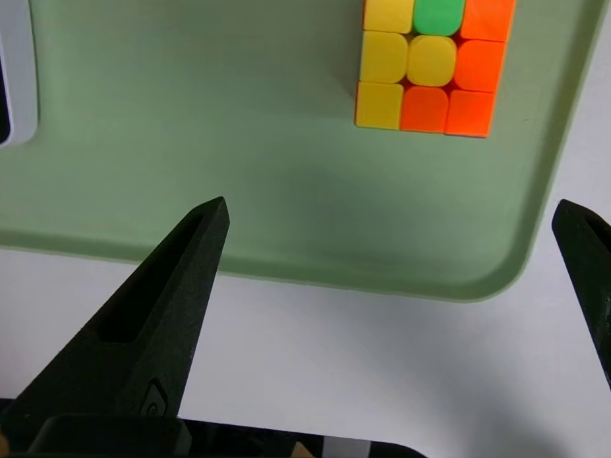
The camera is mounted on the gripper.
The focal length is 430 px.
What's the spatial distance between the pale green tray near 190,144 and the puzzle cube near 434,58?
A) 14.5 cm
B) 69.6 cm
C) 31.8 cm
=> A) 14.5 cm
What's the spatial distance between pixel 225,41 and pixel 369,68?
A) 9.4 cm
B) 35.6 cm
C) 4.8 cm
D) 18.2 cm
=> A) 9.4 cm
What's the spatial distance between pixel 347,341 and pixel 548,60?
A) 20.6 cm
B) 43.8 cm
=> A) 20.6 cm
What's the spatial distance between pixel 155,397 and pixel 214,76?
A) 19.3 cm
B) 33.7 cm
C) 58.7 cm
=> A) 19.3 cm
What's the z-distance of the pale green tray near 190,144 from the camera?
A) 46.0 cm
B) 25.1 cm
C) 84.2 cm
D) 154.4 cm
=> B) 25.1 cm
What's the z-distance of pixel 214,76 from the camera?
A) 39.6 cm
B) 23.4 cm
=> B) 23.4 cm
